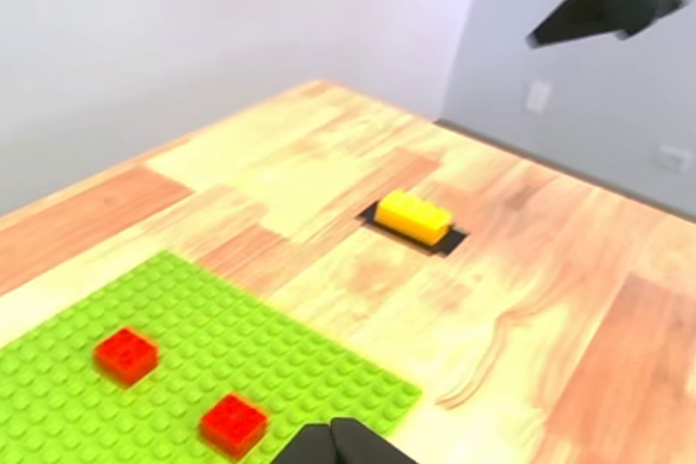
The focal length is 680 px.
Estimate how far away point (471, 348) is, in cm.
54.2
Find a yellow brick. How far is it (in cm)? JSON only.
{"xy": [406, 213], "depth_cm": 65.7}
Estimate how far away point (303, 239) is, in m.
0.64
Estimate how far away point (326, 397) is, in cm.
48.2
